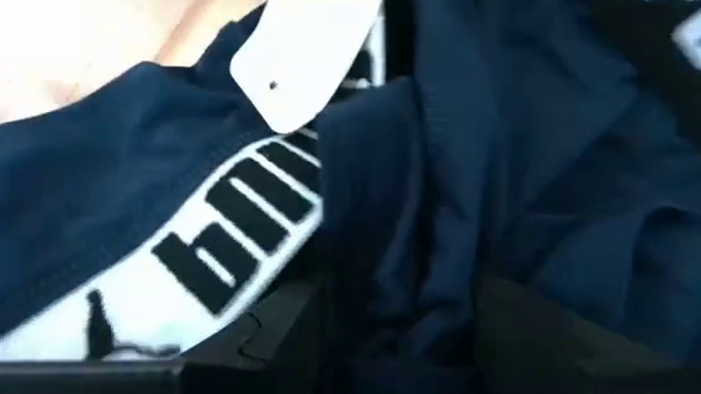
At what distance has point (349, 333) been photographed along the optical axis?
9.9cm

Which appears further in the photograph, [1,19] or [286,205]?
[1,19]

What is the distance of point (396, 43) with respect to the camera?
0.11 metres

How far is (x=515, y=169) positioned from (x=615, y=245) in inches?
1.27

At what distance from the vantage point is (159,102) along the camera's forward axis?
0.387 feet

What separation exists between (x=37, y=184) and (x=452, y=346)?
119mm

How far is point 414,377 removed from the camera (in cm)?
9.4

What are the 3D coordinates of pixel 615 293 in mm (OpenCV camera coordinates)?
(67, 24, 97)

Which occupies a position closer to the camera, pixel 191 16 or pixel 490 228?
pixel 490 228

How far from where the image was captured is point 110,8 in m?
0.14

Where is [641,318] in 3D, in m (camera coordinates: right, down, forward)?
(0.077, 0.032, 0.101)

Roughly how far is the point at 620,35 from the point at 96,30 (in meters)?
0.17

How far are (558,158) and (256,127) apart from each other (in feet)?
0.28

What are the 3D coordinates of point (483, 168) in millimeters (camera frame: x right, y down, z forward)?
(34, -7, 101)

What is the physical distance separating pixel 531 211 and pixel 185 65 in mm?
120

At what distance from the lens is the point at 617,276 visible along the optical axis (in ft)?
0.32

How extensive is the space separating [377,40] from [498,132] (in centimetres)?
4.0

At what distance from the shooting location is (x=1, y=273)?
103mm

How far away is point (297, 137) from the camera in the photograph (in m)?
0.11

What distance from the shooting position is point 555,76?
4.55 inches

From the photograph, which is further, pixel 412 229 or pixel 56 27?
pixel 56 27
